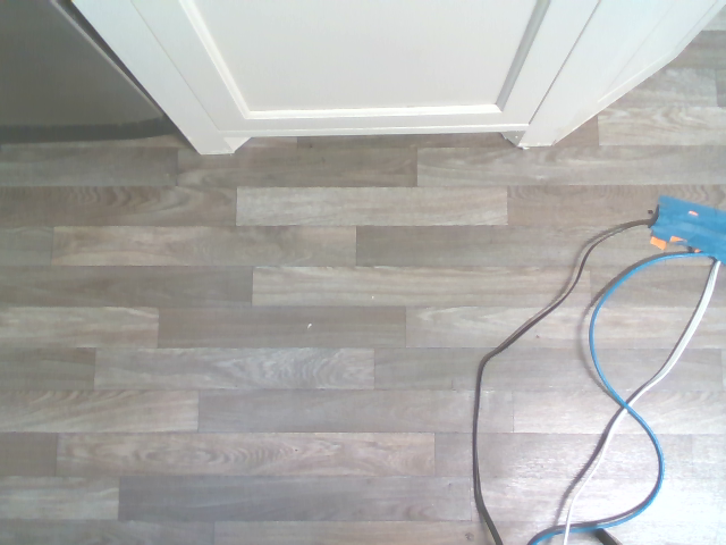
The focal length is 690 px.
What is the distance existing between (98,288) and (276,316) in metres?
0.29

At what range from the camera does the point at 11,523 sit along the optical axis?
3.524 feet

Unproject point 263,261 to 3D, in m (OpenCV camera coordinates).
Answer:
(-0.164, -0.009, 1.116)

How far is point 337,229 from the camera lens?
1.12 m

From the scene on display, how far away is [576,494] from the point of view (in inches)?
41.67

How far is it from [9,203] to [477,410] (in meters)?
0.83

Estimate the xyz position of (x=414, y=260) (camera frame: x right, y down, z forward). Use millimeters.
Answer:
(81, -11, 1113)

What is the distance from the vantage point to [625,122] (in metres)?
1.13

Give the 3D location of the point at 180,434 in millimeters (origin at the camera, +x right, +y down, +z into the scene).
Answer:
(-288, 261, 1082)

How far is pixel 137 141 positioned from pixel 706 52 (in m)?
0.95

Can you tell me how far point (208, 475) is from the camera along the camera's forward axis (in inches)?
42.29

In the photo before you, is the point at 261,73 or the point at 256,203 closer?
the point at 261,73

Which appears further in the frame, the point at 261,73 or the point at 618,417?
the point at 618,417

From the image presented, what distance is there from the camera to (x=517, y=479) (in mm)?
1064

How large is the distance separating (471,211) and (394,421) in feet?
1.18

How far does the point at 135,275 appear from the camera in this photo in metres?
1.12

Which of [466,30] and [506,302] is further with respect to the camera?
[506,302]

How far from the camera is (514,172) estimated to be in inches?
44.42

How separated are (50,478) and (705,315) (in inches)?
41.52

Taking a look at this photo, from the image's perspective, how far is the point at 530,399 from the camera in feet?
3.54

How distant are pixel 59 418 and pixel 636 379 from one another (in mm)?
905
